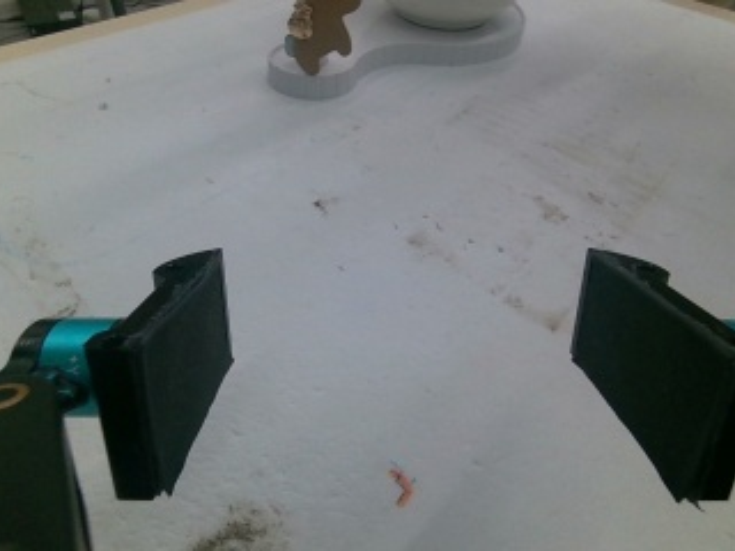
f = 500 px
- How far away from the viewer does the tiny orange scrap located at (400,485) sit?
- ~6.0 inches
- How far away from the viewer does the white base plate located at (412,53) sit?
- ~14.0 inches
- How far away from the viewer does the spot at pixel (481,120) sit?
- ~12.4 inches
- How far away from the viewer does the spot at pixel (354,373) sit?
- ~7.0 inches
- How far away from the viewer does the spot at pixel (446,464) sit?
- ~6.2 inches
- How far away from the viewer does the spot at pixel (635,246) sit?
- ~9.5 inches
